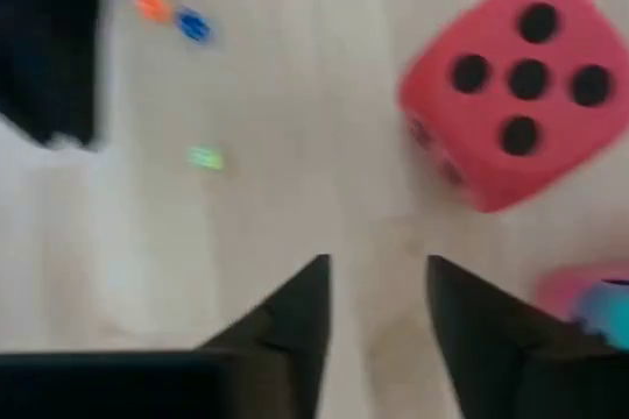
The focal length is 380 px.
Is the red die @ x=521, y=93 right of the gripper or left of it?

Right

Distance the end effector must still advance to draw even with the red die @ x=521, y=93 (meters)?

Approximately 0.062 m

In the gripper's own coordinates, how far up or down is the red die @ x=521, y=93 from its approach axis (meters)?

Up: 0.046 m

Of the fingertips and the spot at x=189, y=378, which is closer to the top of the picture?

The fingertips

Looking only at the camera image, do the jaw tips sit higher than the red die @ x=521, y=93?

No

